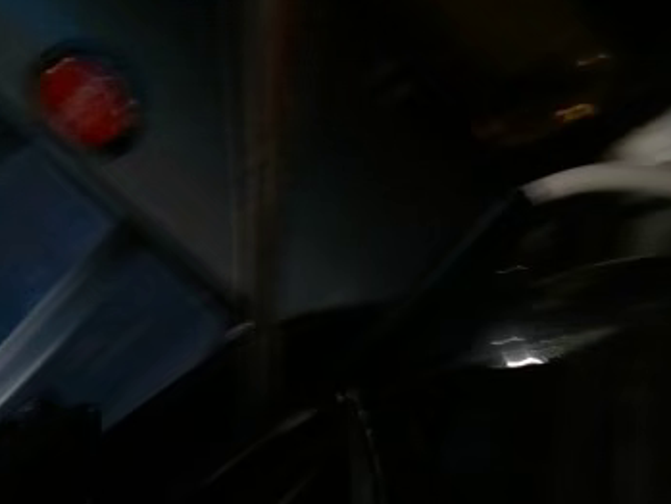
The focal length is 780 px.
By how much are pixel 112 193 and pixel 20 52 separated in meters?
0.06

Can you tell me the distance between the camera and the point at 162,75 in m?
0.30

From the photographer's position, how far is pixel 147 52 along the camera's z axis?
0.979 feet

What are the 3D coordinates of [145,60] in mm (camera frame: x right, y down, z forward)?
(-73, -73, 299)

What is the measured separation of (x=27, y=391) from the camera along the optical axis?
1.427 ft

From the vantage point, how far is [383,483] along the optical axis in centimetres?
8.4

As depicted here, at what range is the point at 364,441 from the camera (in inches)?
3.64

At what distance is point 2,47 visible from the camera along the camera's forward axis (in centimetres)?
29.6

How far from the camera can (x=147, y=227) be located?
0.33 metres

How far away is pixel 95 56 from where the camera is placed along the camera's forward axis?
0.30 metres

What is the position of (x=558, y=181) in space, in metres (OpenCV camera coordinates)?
(0.091, -0.029, 0.330)

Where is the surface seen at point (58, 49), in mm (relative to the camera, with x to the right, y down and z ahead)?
(-105, -77, 297)

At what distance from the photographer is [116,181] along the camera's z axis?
1.048 feet
